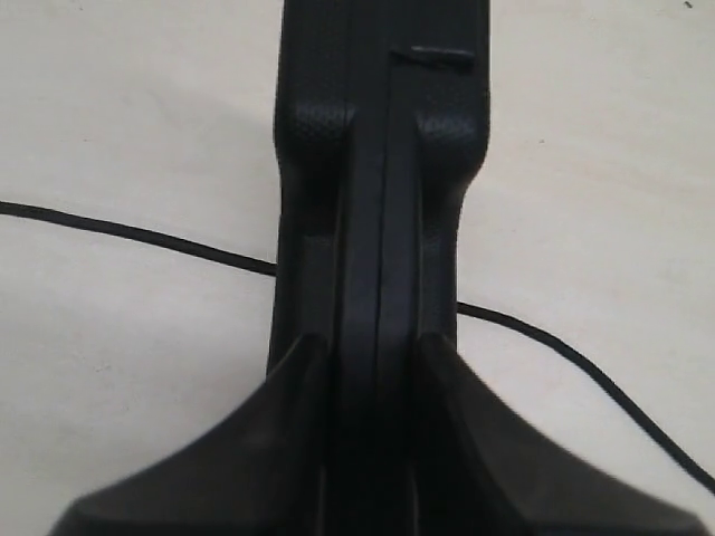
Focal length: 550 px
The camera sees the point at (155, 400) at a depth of 319 mm.
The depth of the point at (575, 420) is 351 mm.
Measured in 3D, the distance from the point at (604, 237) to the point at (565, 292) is 50 mm.
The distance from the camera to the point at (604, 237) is 381 mm.
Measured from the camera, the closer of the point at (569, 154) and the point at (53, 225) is the point at (53, 225).
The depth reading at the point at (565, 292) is 369 mm.
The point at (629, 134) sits 401 mm from the camera.
